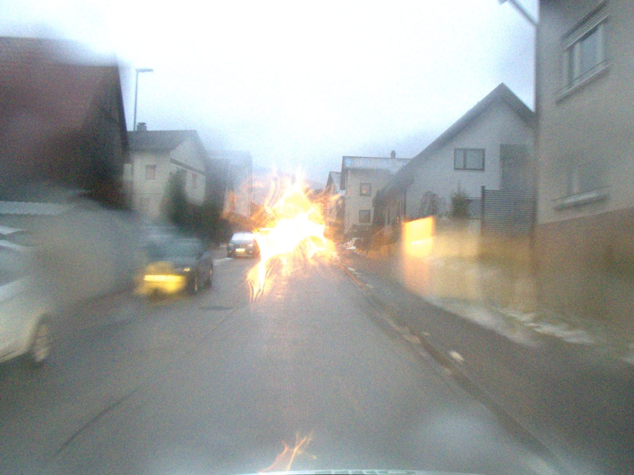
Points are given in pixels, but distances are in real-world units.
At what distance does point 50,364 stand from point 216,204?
46.1 meters

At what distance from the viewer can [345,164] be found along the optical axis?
70719mm

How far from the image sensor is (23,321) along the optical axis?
695cm

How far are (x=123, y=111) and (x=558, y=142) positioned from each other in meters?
17.3

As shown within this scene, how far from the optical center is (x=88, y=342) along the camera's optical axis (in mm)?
9187

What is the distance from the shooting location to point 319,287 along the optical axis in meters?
18.2

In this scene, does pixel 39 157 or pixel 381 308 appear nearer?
pixel 381 308

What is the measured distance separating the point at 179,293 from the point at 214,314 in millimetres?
3833

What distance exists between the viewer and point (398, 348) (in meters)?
8.62

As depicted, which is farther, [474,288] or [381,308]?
[474,288]

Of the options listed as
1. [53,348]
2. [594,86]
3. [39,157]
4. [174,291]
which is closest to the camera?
[53,348]

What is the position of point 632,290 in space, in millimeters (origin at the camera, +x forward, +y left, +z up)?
(11230, -5603, -895)

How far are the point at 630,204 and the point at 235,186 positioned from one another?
68.0 meters

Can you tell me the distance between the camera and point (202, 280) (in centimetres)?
1598

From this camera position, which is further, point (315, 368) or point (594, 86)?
point (594, 86)

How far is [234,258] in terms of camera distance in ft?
128

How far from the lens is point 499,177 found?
37819 mm

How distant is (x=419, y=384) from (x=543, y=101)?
11181 millimetres

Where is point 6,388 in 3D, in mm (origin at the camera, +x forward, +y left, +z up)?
(6460, 3097, -1433)

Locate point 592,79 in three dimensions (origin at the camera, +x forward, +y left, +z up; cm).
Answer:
(1332, -580, 317)

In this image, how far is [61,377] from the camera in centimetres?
688

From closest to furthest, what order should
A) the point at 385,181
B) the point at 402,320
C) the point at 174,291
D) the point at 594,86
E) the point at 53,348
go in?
the point at 53,348 → the point at 402,320 → the point at 594,86 → the point at 174,291 → the point at 385,181

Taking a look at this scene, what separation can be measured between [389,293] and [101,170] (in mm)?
12701
